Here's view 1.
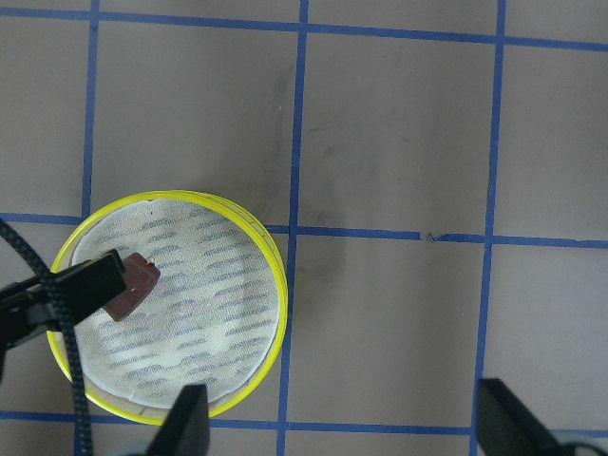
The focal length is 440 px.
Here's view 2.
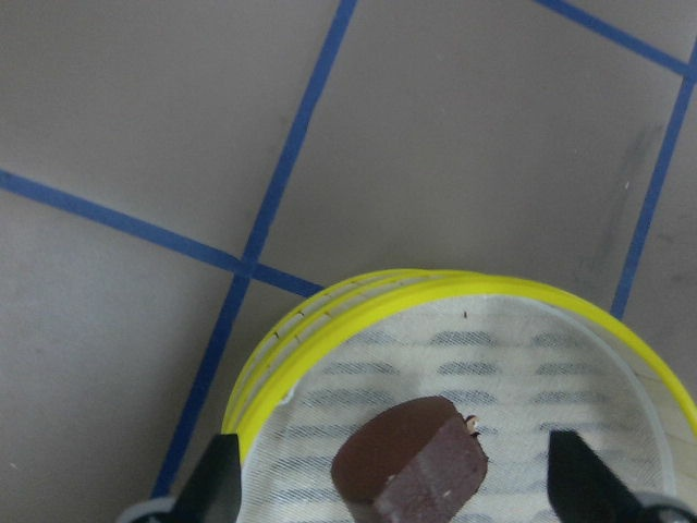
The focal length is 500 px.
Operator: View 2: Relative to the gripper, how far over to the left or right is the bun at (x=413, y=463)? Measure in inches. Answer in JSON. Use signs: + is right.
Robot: {"right_in": 0.5}
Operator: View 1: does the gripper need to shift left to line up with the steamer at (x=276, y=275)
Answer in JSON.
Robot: {"value": true}
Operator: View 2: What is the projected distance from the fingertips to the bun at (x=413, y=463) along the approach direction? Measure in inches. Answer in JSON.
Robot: {"value_in": 1.4}
